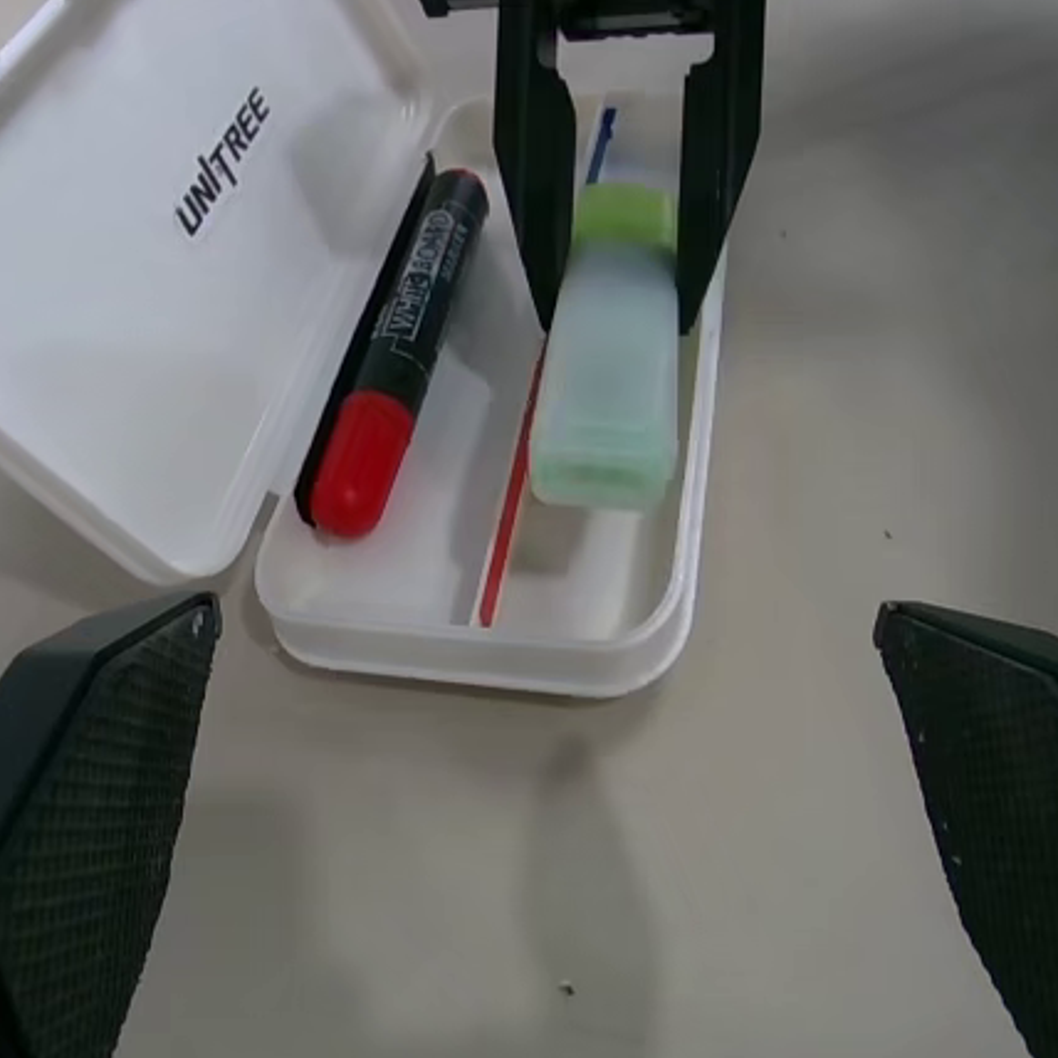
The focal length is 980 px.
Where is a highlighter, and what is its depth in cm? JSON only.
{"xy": [606, 374], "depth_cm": 18.7}
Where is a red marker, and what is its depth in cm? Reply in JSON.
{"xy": [389, 364], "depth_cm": 22.8}
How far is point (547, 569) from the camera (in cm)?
20.6
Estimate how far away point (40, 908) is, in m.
0.063
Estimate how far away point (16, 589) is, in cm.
23.8
